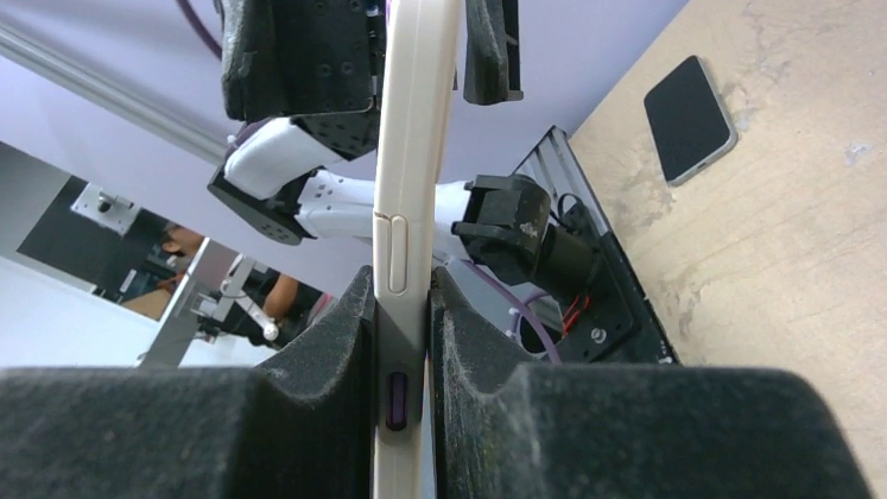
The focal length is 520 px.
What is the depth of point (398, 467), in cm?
11.3
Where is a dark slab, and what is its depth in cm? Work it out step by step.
Pixel: (690, 102)
Edges: (652, 135), (722, 103)
Apparent span = sqrt((722 - 652)^2 + (135 - 103)^2) = 77 px
True span ≈ 7.5 cm
Depth = focal length * true span / apparent span = 520 * 7.5 / 77 = 50.6 cm
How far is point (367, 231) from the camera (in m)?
0.541
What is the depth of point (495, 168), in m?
0.800
